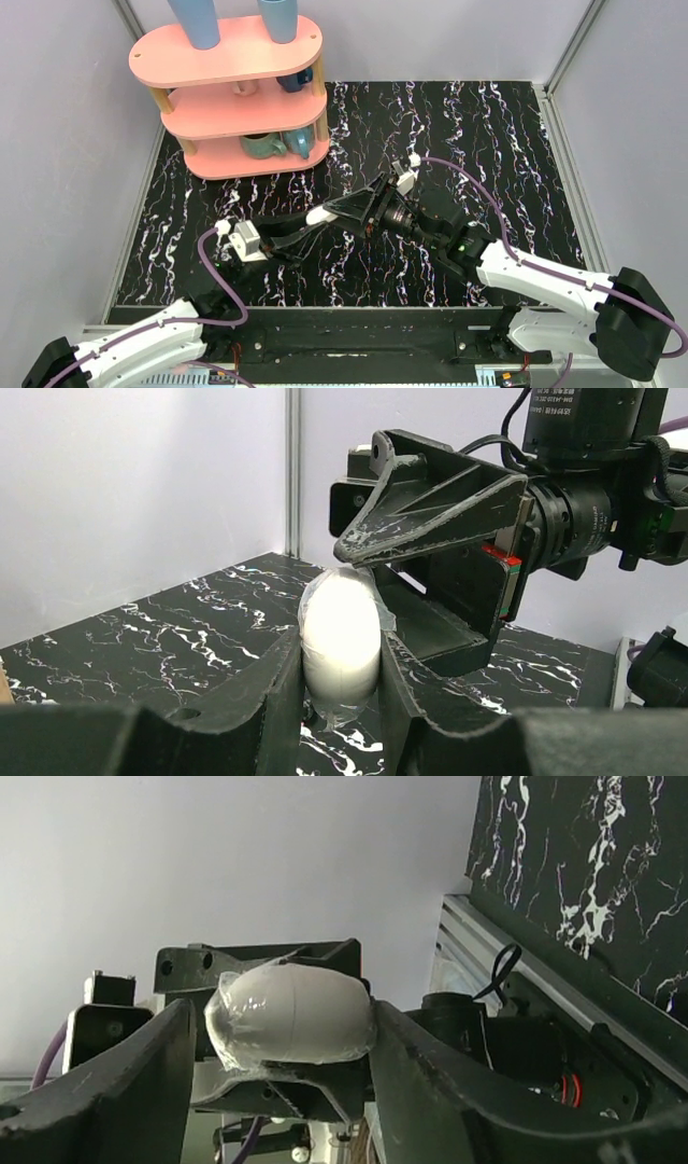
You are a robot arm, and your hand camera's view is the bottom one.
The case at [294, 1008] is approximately 25 mm in width.
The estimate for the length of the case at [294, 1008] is 42 mm.
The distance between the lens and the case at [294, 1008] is 127 mm.
